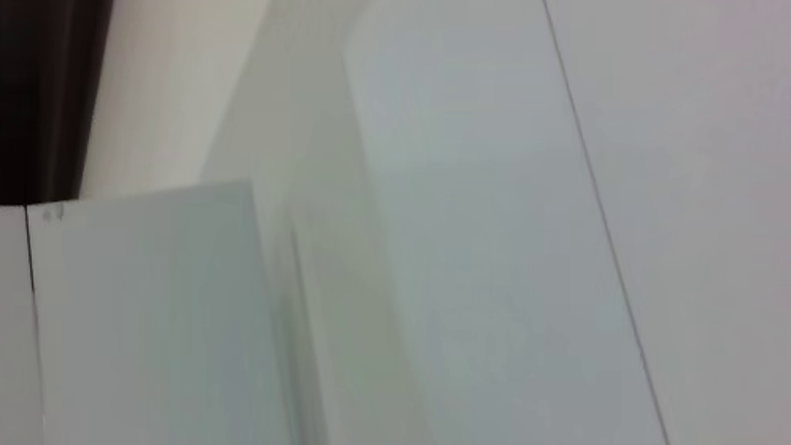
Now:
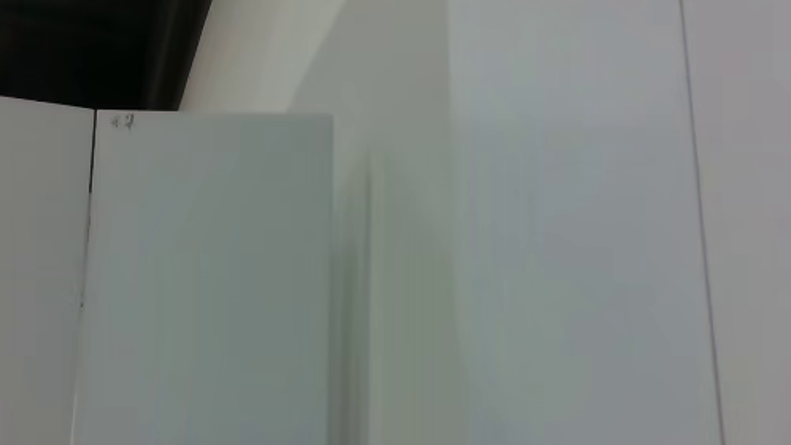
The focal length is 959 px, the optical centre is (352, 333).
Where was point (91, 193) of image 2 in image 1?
[34, 284]
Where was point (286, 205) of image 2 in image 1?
[220, 269]
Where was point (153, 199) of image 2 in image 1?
[93, 281]
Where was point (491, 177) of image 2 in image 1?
[410, 214]
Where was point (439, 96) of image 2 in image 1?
[349, 151]
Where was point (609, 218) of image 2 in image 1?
[520, 233]
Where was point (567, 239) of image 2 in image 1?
[487, 256]
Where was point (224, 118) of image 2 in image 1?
[149, 197]
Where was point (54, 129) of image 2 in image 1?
out of view
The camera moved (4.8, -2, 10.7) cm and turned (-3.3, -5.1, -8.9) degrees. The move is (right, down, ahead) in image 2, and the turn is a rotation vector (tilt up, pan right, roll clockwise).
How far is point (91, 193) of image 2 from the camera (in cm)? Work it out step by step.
Match in image 1: (34, 284)
Lens distortion: small
Corrected for the turn = (34, 284) rotated by (3.3, 5.1, 8.9) degrees = (140, 189)
Disparity in x = 140 − 91 = 49 px
Pixels from centre = 140 − 352 = -212 px
Depth = (focal length × move right − pixels from centre × move ahead) / disparity = (959 × 4.8 − (-212) × 10.7) / 49 = (4603.2 − (-2268.4)) / 49 = 6871.6 / 49 = 140.2 cm
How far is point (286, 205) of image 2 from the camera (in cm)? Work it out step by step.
Match in image 1: (220, 269)
Lens distortion: small
Corrected for the turn = (220, 269) rotated by (3.3, 5.1, 8.9) degrees = (321, 201)
Disparity in x = 321 − 286 = 35 px
Pixels from centre = 321 − 352 = -31 px
Depth = (focal length × move right − pixels from centre × move ahead) / disparity = (959 × 4.8 − (-31) × 10.7) / 35 = (4603.2 − (-331.7)) / 35 = 4934.9 / 35 = 141.0 cm
